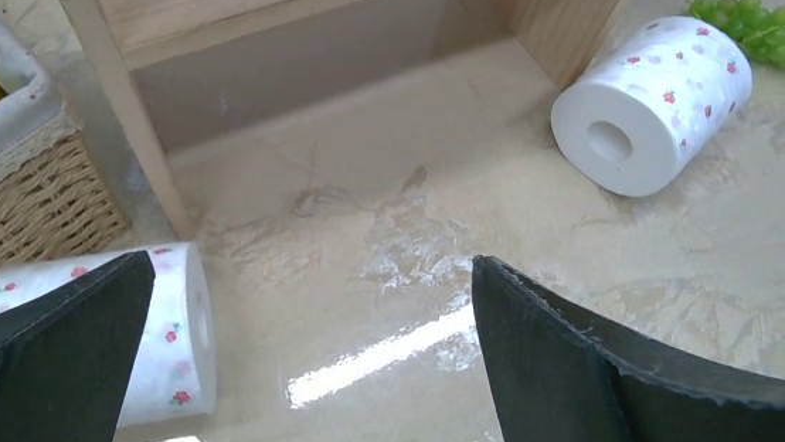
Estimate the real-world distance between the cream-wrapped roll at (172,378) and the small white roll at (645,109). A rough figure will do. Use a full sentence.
The cream-wrapped roll at (172,378) and the small white roll at (645,109) are 37 cm apart.
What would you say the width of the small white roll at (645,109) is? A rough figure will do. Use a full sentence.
The width across the small white roll at (645,109) works out to 10 cm.
